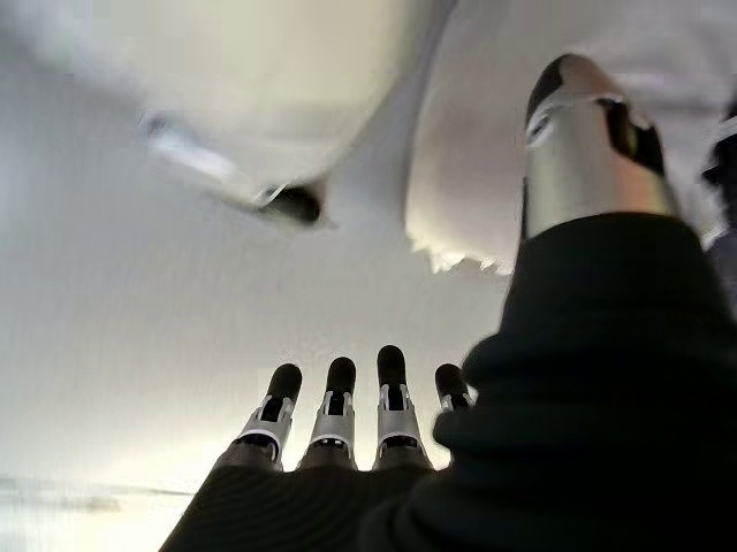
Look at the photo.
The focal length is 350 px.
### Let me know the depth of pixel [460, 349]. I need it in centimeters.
Around 56.5 centimeters.

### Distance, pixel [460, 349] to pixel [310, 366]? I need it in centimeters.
Around 24.1 centimeters.

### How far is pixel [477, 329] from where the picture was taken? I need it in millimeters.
Around 559 millimeters.

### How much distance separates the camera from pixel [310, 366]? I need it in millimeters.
Around 559 millimeters.

